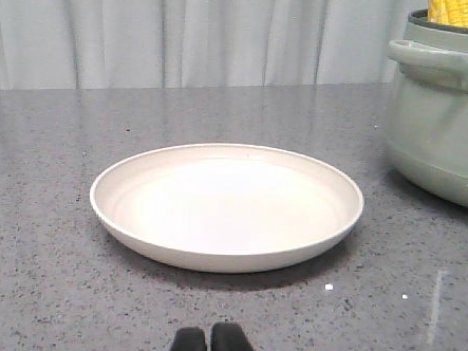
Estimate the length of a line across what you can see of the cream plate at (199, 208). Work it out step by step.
Real span ≈ 18.3 cm
Edges: (93, 208), (362, 208)
Apparent span = 362 − 93 = 269 px
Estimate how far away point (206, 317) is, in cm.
29.0
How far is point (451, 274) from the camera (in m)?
0.33
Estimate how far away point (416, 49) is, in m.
0.36
